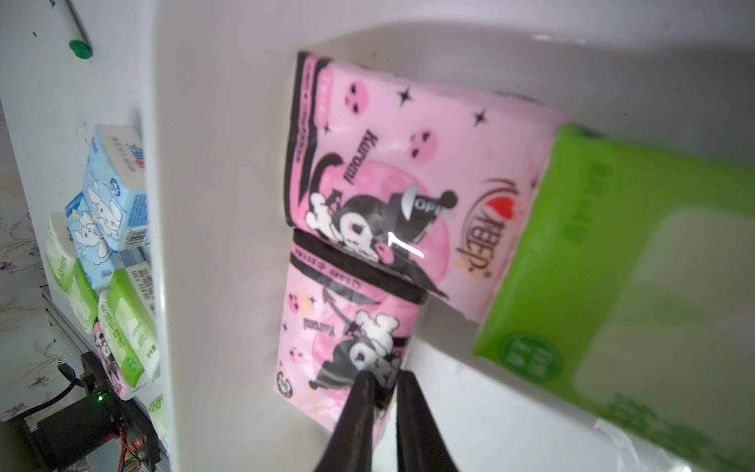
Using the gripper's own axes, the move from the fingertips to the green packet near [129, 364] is 0.217 meters left, 0.109 meters down and 0.094 meters forward.
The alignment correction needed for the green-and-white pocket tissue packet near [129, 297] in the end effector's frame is 0.187 meters left and 0.040 meters down.
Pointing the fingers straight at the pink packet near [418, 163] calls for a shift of 0.009 meters right and 0.074 meters up.
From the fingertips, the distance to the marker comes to 0.301 meters.
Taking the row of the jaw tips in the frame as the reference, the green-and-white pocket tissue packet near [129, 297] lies above it.
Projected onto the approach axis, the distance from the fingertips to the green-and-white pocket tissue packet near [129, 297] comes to 0.094 meters.
